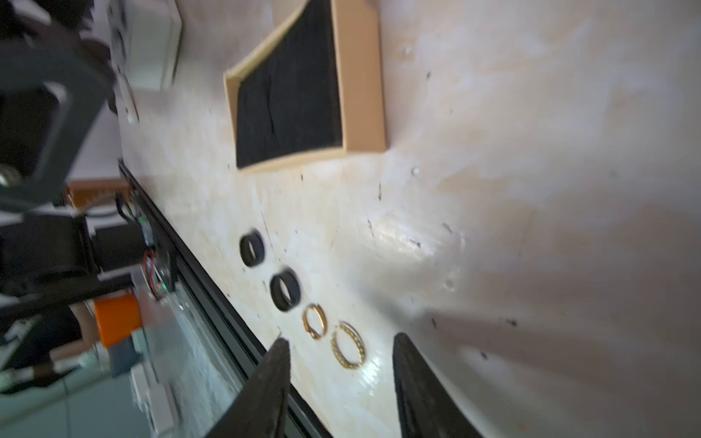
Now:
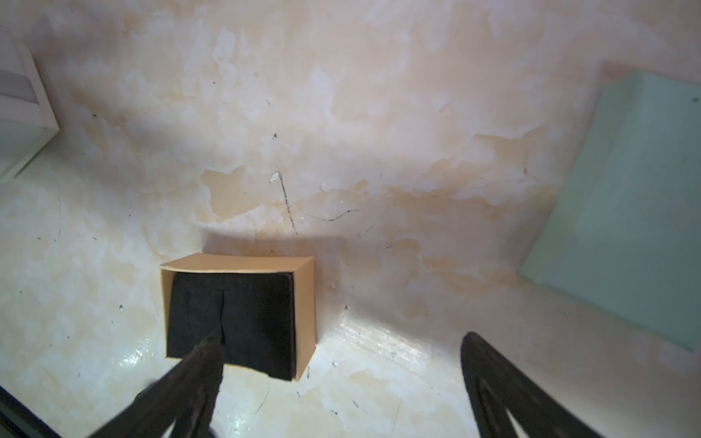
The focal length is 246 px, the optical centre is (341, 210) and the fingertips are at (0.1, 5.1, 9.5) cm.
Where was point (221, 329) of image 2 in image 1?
[270, 117]
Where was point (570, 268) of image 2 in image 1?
out of view
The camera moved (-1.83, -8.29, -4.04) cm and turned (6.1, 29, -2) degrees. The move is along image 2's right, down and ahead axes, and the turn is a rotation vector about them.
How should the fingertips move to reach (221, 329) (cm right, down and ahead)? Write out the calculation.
Match in image 1: (270, 117)
Lens distortion: small
Corrected for the turn = (270, 117) rotated by (-6.1, -29, 2) degrees = (107, 114)
Shift in y = 114 - 329 = -215 px
Pixels from centre = 114 - 210 = -96 px
Depth = (focal length * move down - pixels from centre * move ahead) / shift = (246 * (-8.29) - (-96) * (-4.04)) / (-215) = (-2039.34 - 387.84) / (-215) = -2427.18 / (-215) = 11.3 cm
Right of the camera ≈ -5.5 cm
Down from the camera ≈ 5.1 cm
From the fingertips = (right, down, depth) - fingertips = (-5.5, 5.1, 11.3) - (0.1, 5.1, 9.5) = (-5.6, 0.0, 1.8) cm
Would the fingertips close on that exact spot? no
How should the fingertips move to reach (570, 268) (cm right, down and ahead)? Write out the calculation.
Match in image 1: out of view, so can't triangulate
Depth ≈ 9.2 cm
Right of the camera ≈ 8.6 cm
Down from the camera ≈ 2.0 cm
From the fingertips = (right, down, depth) - fingertips = (8.6, 2.0, 9.2) - (0.1, 5.1, 9.5) = (8.5, -3.1, -0.3) cm
Would the fingertips close on that exact spot? no
